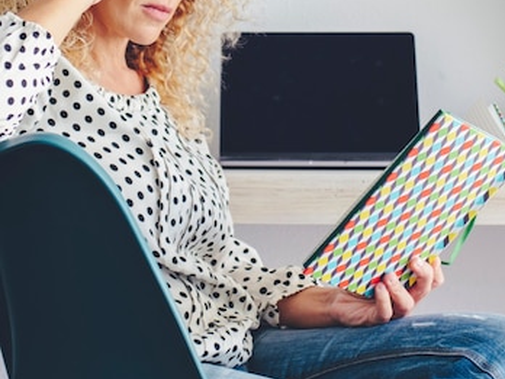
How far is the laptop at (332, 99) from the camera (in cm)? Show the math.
Endpoints: (220, 99), (419, 99)
Physical span ~ 33.5 cm
Span in the image = 419 - 220 = 199 px
Focal length ~ 1050 px
Depth = focal length * physical span / span in the image = 1050 * 33.5 / 199 = 176.8 cm
